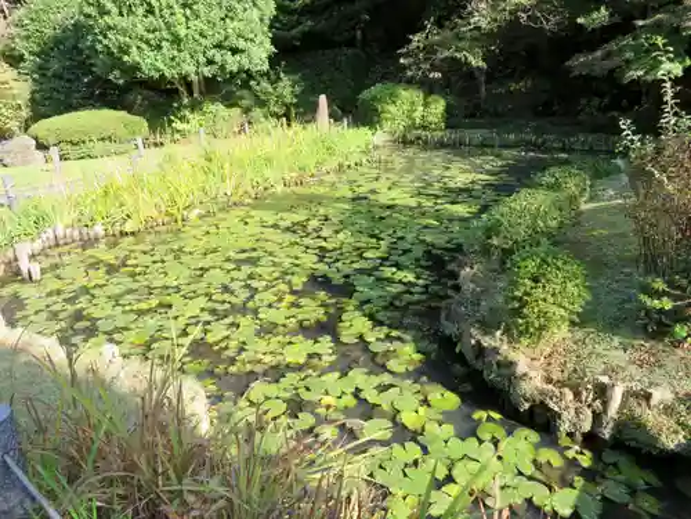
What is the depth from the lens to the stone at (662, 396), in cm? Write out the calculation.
Edge pixels: (648, 397), (673, 397)
True size across the line of sight ~ 14.5 cm
Size in the image = 673 - 648 = 25 px
Focal length ~ 540 px
Depth = focal length * true size / size in the image = 540 * 14.5 / 25 = 313.2 cm
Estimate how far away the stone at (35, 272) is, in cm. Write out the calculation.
Edge pixels: (33, 261), (36, 281)
True size across the line of sight ~ 22.6 cm
Size in the image = sqrt((36 - 33)**2 + (281 - 261)**2) = 20 px
Depth = focal length * true size / size in the image = 540 * 22.6 / 20 = 610.2 cm
